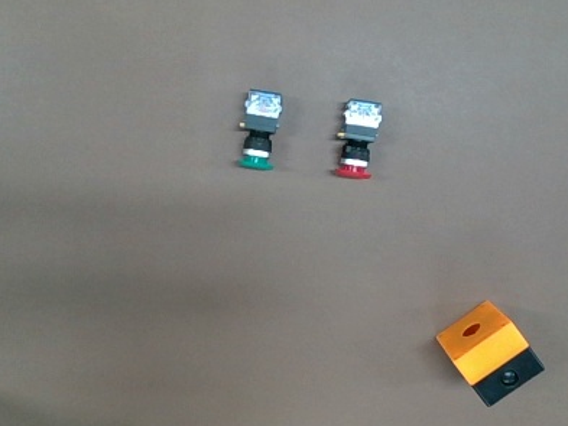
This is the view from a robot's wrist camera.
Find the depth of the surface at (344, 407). Approximately 64.5 cm.
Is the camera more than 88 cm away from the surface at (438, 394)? No.
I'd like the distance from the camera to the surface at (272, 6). Approximately 58.0 cm.
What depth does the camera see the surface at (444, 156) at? Approximately 59.9 cm.
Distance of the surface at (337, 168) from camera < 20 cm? No.
